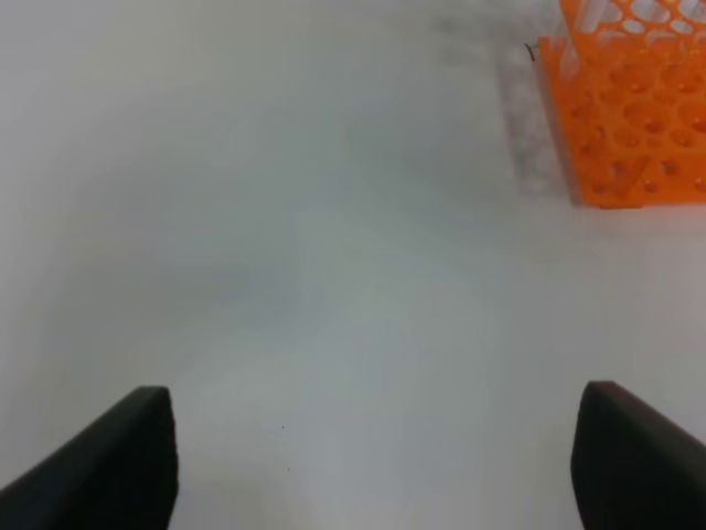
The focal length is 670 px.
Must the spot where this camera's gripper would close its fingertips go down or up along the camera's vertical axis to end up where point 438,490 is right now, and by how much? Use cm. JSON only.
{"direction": "down", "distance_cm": 8.6}

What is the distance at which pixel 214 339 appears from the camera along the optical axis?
40.3cm

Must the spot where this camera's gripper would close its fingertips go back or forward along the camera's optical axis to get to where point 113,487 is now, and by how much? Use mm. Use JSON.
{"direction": "back", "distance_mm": 28}

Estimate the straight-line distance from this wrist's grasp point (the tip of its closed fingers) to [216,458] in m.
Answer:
0.259

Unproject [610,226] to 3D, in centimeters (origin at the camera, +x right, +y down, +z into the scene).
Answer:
(17.3, -2.9, 46.2)

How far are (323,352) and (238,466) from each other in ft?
0.266

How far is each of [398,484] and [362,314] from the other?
0.351ft

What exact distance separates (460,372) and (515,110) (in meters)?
0.244

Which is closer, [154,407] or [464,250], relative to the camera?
[154,407]

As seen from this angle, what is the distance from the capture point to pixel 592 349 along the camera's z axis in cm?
40.5

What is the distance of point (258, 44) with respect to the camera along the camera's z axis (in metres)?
0.585

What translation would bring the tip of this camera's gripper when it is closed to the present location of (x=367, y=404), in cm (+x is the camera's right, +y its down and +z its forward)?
(0.2, 4.7, 25.6)

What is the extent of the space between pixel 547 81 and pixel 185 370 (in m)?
0.373

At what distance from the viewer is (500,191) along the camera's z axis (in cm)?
48.1

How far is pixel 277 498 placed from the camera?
0.348 meters

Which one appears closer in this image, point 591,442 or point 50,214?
point 591,442

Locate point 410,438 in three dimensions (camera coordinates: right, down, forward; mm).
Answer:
(28, 93, 368)

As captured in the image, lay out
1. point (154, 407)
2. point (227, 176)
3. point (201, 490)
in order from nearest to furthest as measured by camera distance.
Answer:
point (154, 407)
point (201, 490)
point (227, 176)

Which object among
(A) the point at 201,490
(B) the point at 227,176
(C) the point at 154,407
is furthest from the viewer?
(B) the point at 227,176

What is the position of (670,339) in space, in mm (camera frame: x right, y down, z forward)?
(189, 43, 410)

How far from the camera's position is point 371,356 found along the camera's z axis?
398mm

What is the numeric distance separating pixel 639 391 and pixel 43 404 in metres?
0.337

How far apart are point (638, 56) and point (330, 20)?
0.273 meters

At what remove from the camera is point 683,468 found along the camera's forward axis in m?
0.090

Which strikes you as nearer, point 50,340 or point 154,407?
point 154,407

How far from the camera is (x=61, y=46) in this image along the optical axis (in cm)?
58.1

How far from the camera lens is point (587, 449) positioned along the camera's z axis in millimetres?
119
